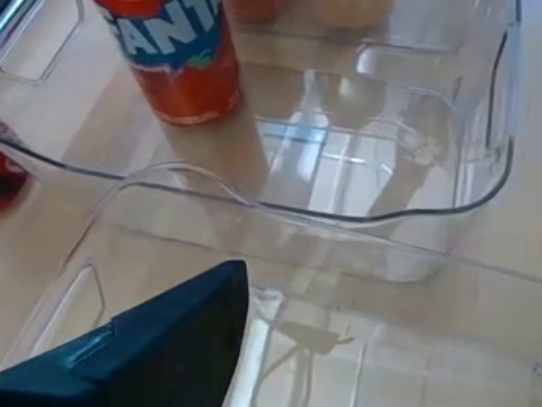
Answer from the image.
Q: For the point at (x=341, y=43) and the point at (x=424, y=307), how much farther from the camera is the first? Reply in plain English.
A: The additional distance from the camera to the point at (x=341, y=43), beyond the point at (x=424, y=307), is 10.8 cm.
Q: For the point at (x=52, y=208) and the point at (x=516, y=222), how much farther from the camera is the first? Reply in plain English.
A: The additional distance from the camera to the point at (x=52, y=208), beyond the point at (x=516, y=222), is 5.0 cm.
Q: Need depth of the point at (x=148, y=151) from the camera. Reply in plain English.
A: From where the picture was taken, the point at (x=148, y=151) is about 35.3 cm away.
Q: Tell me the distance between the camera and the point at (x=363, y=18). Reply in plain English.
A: The depth of the point at (x=363, y=18) is 37.4 cm.
